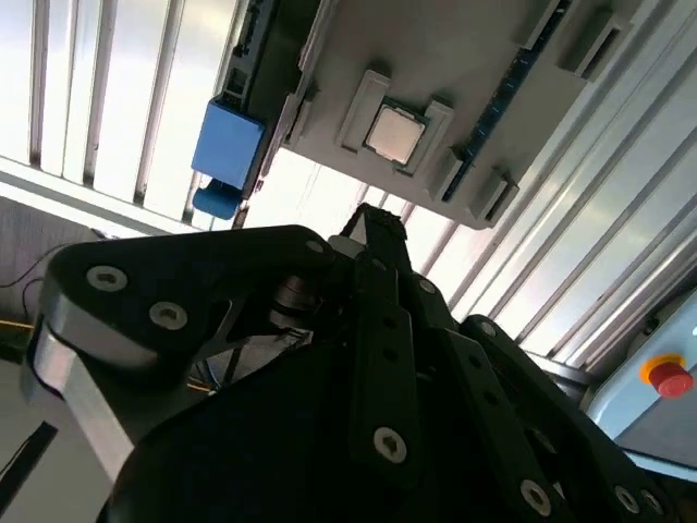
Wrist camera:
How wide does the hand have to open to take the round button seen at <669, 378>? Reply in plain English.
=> It's about 28 mm across.
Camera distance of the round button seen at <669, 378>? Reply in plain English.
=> Somewhere near 355 mm.
